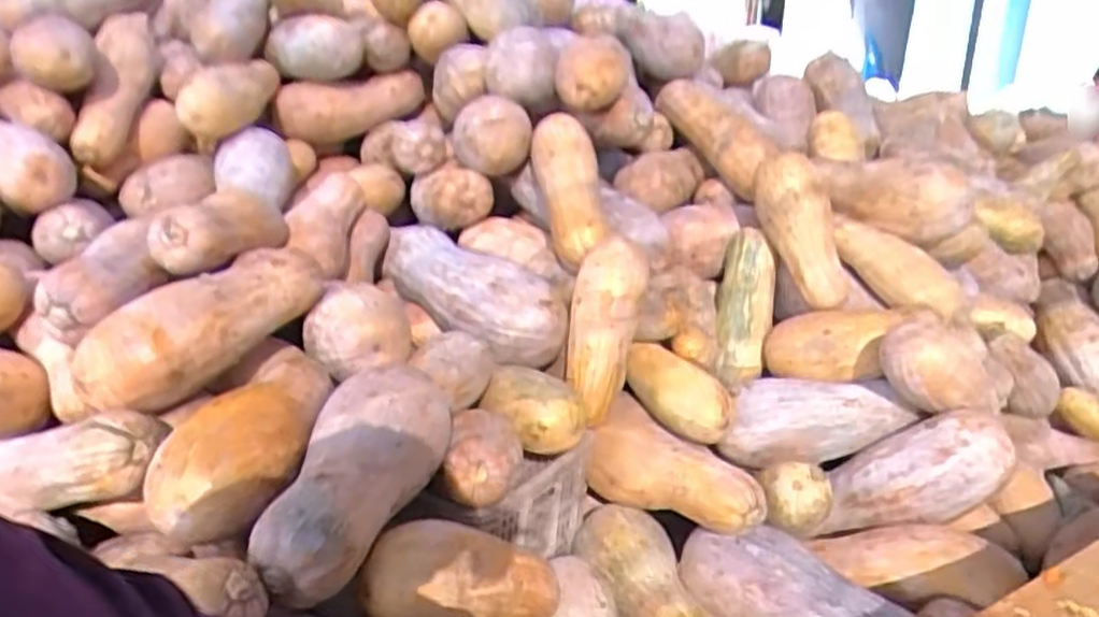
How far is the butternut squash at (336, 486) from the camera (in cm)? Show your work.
Edges: (422, 373), (272, 597)
Real size: about 32.7 cm
Size in the image = sqrt((422 - 272)^2 + (597 - 373)^2) = 270 px
Focal length: about 780 px
Distance = focal length * real size / size in the image = 780 * 32.7 / 270 = 94.5 cm
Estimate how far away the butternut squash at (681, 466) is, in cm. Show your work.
Edges: (592, 430), (745, 530)
Real size: about 30.4 cm
Size in the image = sqrt((745 - 592)^2 + (530 - 430)^2) = 183 px
Distance = focal length * real size / size in the image = 780 * 30.4 / 183 = 129.6 cm
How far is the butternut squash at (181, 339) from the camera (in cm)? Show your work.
Edges: (79, 392), (317, 265)
Real size: about 38.2 cm
Size in the image = sqrt((317 - 79)^2 + (392 - 265)^2) = 270 px
Distance = focal length * real size / size in the image = 780 * 38.2 / 270 = 110.4 cm
